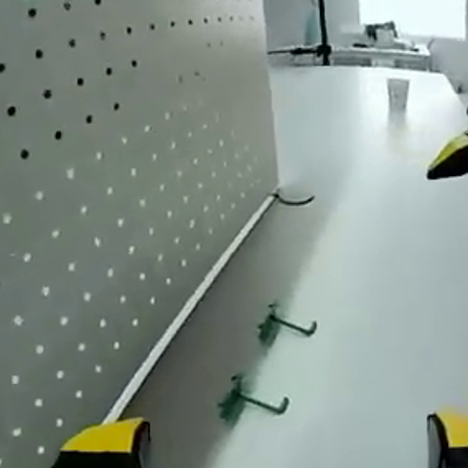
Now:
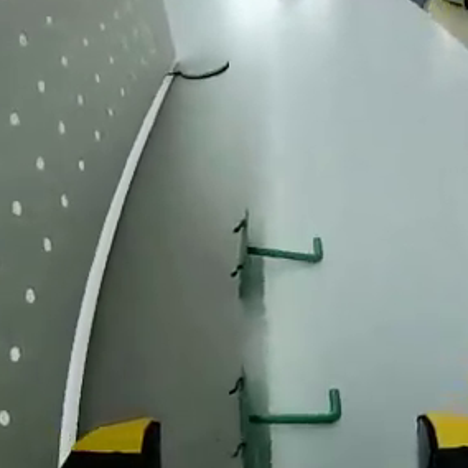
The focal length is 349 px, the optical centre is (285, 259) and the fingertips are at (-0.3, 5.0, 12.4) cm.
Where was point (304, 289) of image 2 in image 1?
[294, 347]
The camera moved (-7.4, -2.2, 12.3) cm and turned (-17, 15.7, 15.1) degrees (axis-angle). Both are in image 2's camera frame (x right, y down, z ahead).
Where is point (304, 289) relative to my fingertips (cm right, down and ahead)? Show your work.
In image 1: (294, 347)
Lens distortion: small
With the camera's turn undone = (294, 347) rotated by (17, -15.7, -15.1) degrees = (207, 250)
Parallax in x = 207 − 304 = -97 px
Pixels from centre = 207 − 285 = -78 px
Depth = (focal length × move right − pixels from centre × move ahead) ÷ parallax = (349 × (-7.4) − (-78) × 12.3) ÷ (-97) = (-2582.6 − (-959.4)) ÷ (-97) = -1623.2 ÷ (-97) = 16.7 cm
Right of the camera = (x − centre x) × depth ÷ focal length = (304 − 285) × 16.7 ÷ 349 = 0.9 cm
Down from the camera = (y − centre y) × depth ÷ focal length = (289 − 259) × 16.7 ÷ 349 = 1.4 cm
Offset = (right, down, depth) − fingertips = (0.9, 1.4, 16.7) − (-0.3, 5.0, 12.4) = (1.2, -3.6, 4.3) cm
Is that point where the fingertips would close? no
